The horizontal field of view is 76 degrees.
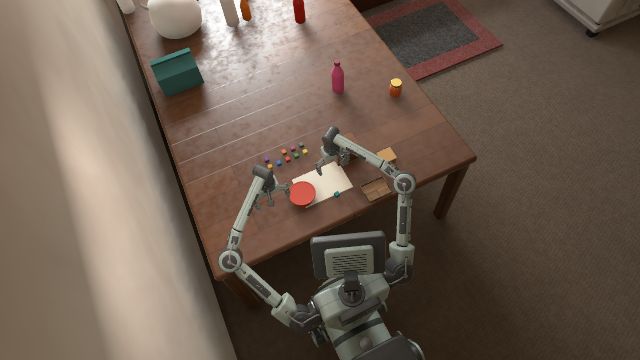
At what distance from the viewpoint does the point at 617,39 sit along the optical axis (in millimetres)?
3432

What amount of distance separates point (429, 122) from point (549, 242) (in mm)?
1178

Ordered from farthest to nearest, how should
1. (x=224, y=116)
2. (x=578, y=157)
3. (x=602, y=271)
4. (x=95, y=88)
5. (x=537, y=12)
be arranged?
1. (x=537, y=12)
2. (x=578, y=157)
3. (x=602, y=271)
4. (x=224, y=116)
5. (x=95, y=88)

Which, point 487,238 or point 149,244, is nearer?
point 149,244

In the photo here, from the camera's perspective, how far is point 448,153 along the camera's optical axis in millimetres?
2121

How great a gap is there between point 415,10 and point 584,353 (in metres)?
2.948

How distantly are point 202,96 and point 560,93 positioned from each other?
8.761 feet

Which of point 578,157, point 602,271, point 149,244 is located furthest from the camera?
point 578,157

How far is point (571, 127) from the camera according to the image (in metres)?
3.030

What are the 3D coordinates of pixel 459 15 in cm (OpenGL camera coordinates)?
(123.9, 146.1, -366.5)

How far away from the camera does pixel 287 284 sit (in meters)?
2.587

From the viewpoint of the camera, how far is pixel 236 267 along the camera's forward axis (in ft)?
4.869

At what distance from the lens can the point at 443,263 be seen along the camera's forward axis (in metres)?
2.588

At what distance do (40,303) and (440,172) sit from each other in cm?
173.1

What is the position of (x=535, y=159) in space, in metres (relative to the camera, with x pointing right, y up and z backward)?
(1.523, 0.145, -2.916)

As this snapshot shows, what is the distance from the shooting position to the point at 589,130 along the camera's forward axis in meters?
3.007

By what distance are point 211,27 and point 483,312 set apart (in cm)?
247.0

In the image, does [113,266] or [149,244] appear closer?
[113,266]

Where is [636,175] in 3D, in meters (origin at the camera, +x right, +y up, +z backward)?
(2.151, 0.031, -2.803)

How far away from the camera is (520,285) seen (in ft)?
8.171

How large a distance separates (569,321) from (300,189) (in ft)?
5.734

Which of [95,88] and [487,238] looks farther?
[487,238]

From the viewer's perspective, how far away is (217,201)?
2.069m
